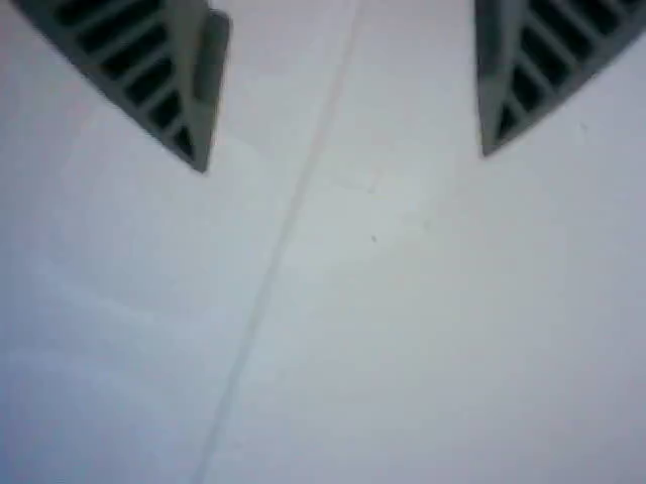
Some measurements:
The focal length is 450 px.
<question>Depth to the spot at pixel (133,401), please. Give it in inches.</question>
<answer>10.3 in</answer>
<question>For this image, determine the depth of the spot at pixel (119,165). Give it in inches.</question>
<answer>10.3 in</answer>
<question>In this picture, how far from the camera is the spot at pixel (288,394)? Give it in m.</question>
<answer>0.263 m</answer>
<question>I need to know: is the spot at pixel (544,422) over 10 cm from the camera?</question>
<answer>Yes</answer>
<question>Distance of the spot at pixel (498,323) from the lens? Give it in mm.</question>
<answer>262 mm</answer>
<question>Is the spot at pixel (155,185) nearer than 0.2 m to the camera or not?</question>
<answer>No</answer>
